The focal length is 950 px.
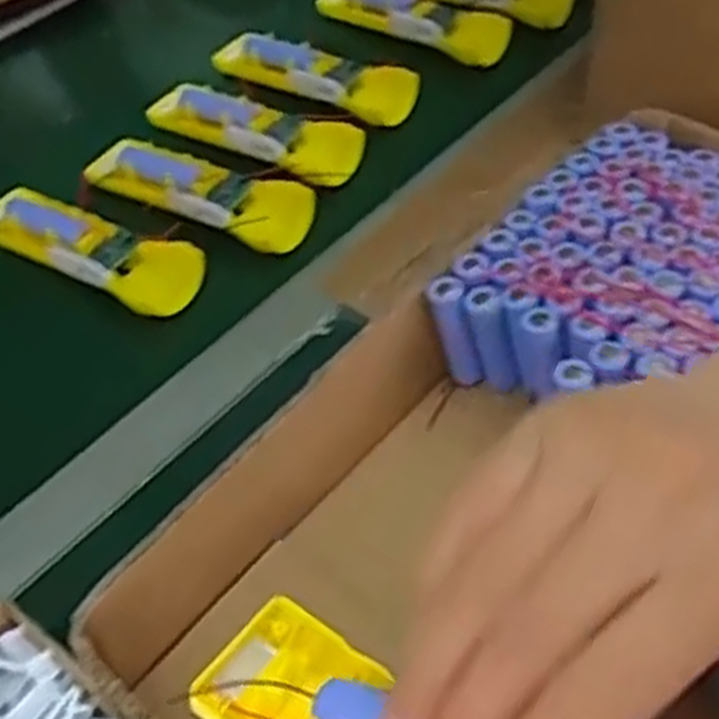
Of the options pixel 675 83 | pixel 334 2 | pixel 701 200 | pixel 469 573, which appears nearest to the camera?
pixel 469 573

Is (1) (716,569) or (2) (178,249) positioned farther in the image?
(2) (178,249)

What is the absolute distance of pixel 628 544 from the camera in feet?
0.694

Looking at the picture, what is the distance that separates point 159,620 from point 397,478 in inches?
5.92

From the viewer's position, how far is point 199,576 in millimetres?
405

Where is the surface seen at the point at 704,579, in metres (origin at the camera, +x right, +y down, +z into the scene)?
(0.074, 0.047, 0.204)

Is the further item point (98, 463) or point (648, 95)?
point (648, 95)

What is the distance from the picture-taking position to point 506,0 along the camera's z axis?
2.357 feet

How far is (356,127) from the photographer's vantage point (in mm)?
641

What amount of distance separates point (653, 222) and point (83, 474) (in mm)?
328

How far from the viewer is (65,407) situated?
0.906 m

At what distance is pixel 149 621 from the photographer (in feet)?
1.292

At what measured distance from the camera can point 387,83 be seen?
0.664 metres

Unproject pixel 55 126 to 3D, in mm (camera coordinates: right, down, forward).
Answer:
(-271, -209, 854)

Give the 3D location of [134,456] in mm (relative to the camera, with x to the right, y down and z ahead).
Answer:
(-122, 52, 522)

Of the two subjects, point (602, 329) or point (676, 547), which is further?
point (602, 329)

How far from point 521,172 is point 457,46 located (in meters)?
0.126

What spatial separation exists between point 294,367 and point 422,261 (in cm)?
10.7

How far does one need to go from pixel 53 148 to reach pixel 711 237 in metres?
0.609

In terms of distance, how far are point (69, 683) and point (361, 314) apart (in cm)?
26.8

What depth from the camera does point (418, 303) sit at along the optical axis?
476mm

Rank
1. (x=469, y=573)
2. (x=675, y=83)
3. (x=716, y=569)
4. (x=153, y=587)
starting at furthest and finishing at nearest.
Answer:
(x=675, y=83) → (x=153, y=587) → (x=469, y=573) → (x=716, y=569)

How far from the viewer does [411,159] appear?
67.1 centimetres
